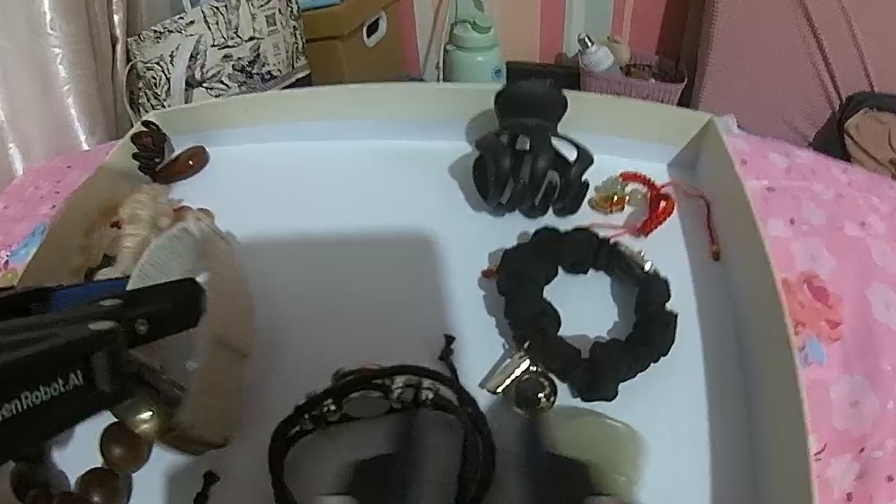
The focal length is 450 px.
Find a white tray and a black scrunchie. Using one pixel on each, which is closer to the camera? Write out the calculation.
White tray: at (365, 234), depth ≈ 18.7 cm
Black scrunchie: at (536, 261), depth ≈ 15.5 cm
Depths: 15.5 < 18.7
Closer to the camera: black scrunchie
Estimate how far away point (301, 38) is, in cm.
50.4
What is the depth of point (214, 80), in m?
0.444
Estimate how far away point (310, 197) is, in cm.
20.3
